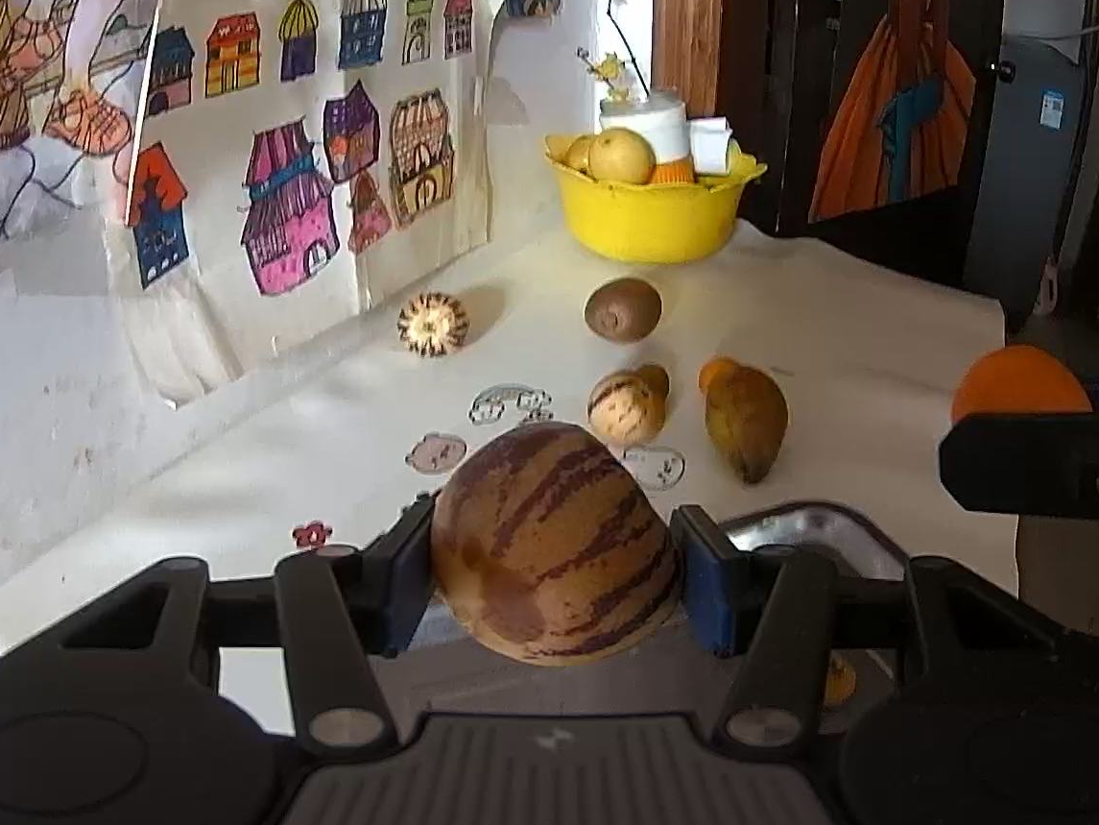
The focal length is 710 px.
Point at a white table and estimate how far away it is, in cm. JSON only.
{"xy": [857, 336], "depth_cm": 57.7}
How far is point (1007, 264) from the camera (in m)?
1.77
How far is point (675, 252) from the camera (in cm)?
66.1
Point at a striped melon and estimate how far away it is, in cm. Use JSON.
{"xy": [557, 547], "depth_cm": 12.2}
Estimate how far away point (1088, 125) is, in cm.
186.5
